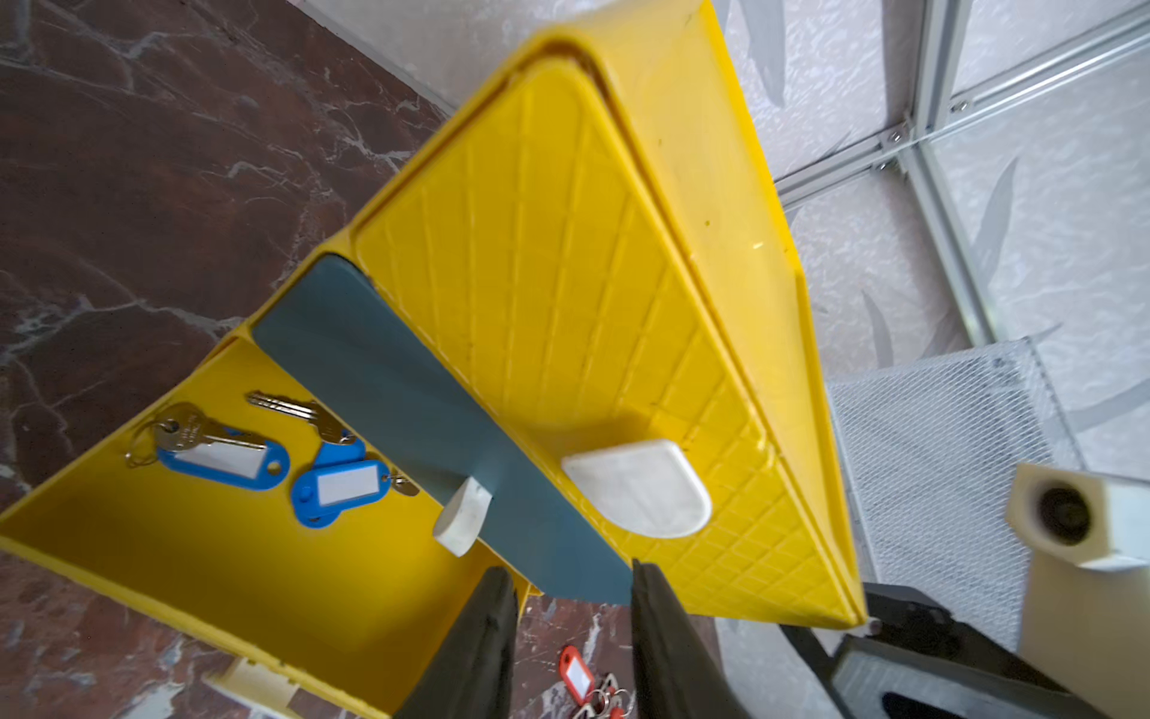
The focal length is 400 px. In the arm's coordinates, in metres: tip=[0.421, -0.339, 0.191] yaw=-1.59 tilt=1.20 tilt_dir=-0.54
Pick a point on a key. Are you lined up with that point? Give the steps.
Key: at (273, 402)
Spot straight below the gripper: (283, 582)
Error right in the image ≈ -0.027 m
Error up in the image ≈ 0.075 m
Image right, in the arm's axes = (cos(yaw), sin(yaw)) = (cos(-1.59), sin(-1.59)) = (-0.019, -1.000)
Image up, in the arm's axes = (-sin(yaw), cos(yaw)) = (1.000, -0.019)
Move = error right × image right + error up × image up = -0.027 × (-0.019, -1.000) + 0.075 × (1.000, -0.019) = (0.076, 0.026) m
Target = tip + move = (0.421, -0.339) + (0.076, 0.026) = (0.497, -0.313) m
Length of the move = √(0.076² + 0.026²) = 0.080 m
Lined up (within 0.02 m)? 0.080 ≥ 0.02, so no
